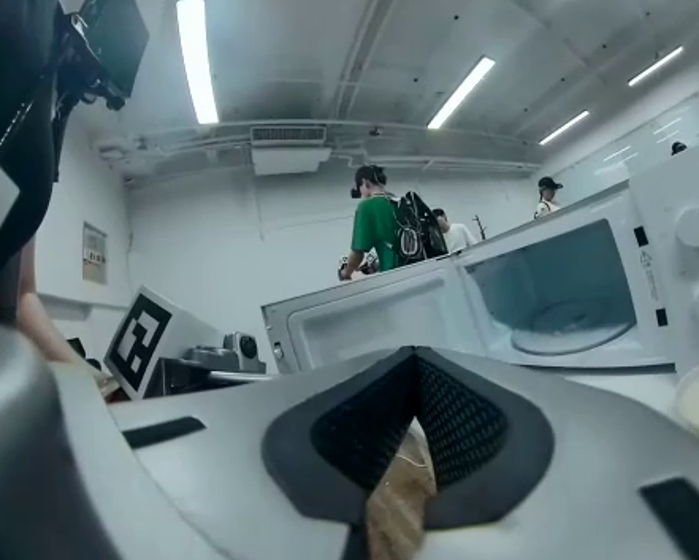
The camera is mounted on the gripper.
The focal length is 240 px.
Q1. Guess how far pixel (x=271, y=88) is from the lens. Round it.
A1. 86 in.

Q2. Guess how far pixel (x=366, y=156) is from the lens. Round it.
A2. 122 in.

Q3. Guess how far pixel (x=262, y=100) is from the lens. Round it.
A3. 92 in.

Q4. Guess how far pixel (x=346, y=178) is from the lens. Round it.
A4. 136 in.

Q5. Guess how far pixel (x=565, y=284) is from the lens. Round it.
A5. 17 in.

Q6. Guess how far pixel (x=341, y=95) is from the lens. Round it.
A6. 97 in.

